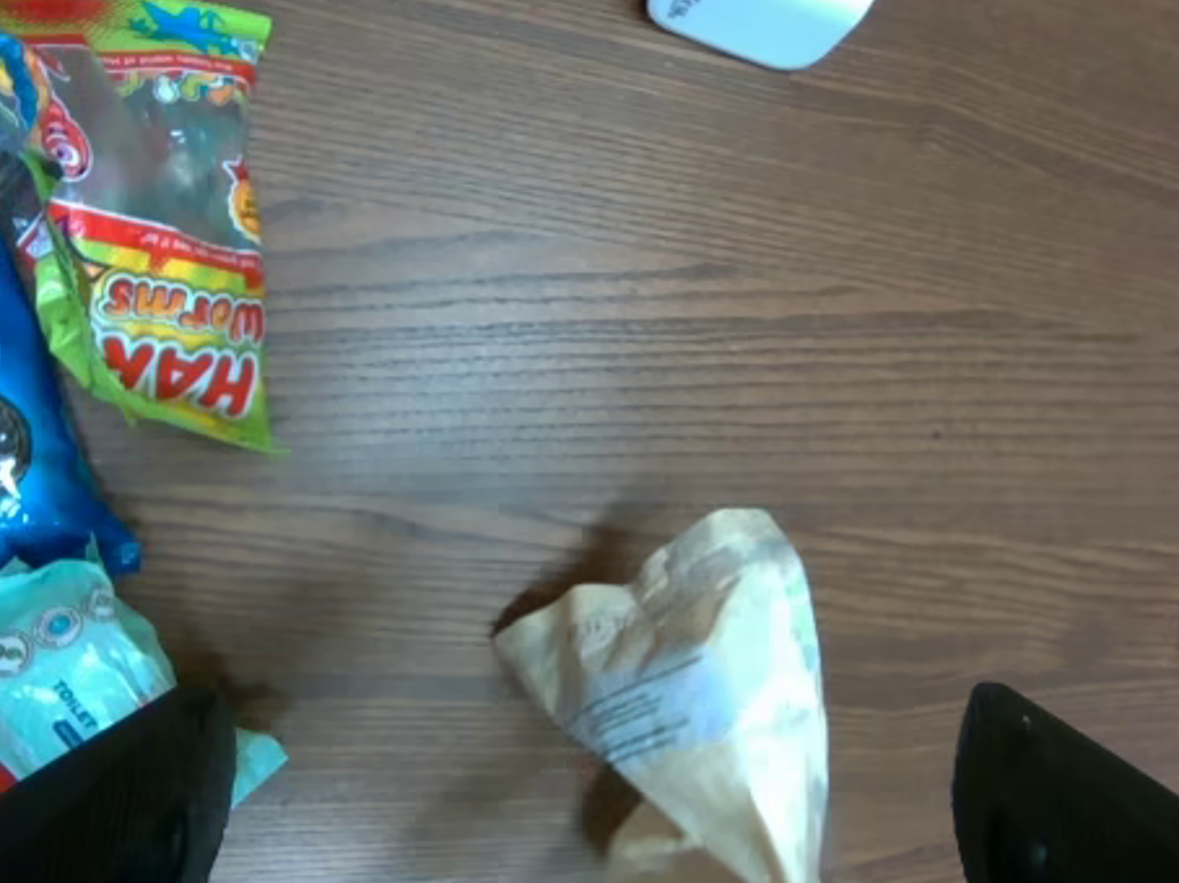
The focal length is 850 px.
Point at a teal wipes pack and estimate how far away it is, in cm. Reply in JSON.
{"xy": [42, 663], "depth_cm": 26.7}
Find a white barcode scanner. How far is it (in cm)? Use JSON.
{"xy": [769, 11], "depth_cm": 36.3}
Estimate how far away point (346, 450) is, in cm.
34.6
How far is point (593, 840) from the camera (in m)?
0.38
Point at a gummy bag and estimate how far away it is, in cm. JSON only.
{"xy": [89, 79], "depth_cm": 26.4}
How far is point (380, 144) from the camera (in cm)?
35.0
